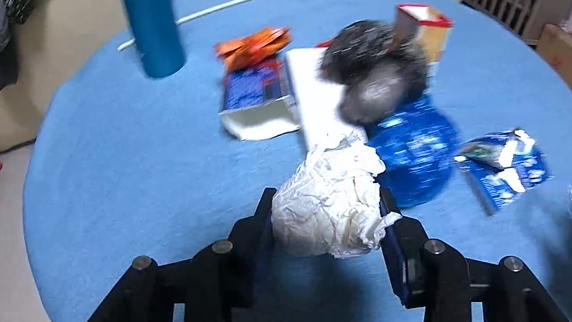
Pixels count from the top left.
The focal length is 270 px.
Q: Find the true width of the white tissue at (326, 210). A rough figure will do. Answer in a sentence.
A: It's about 0.04 m across.
